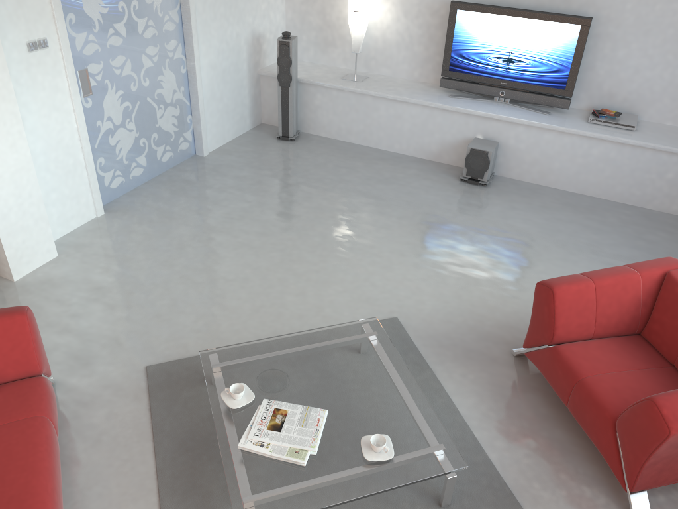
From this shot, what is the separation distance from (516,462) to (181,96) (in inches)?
181

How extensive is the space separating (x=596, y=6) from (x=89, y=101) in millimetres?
4699

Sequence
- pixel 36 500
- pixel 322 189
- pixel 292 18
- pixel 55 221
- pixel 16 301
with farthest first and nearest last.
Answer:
pixel 292 18, pixel 322 189, pixel 55 221, pixel 16 301, pixel 36 500

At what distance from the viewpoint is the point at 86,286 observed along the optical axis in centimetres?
431

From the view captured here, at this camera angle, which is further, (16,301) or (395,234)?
(395,234)

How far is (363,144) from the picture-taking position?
673 cm

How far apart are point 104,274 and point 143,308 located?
1.86 feet

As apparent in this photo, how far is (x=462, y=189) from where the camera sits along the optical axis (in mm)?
5876

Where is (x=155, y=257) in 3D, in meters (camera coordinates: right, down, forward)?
(-1.45, 0.02, 4.66)

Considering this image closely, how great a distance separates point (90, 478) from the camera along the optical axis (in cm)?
298

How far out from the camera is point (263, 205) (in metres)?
5.45

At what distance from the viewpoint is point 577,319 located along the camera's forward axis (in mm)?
3371

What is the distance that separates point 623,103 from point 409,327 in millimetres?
3598

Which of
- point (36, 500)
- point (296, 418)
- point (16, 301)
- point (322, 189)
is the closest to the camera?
point (36, 500)

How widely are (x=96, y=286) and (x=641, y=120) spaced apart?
5279 millimetres

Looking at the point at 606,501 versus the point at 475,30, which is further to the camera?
the point at 475,30

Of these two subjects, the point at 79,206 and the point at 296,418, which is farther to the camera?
the point at 79,206

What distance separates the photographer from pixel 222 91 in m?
6.31

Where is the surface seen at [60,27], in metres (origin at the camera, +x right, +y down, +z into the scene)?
(-2.04, -1.66, 4.31)

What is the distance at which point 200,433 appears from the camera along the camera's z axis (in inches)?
127

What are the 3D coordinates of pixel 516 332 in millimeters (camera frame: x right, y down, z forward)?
(1224, 538, 4058)

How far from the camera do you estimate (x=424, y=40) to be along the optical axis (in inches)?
254

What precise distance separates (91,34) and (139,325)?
243 centimetres
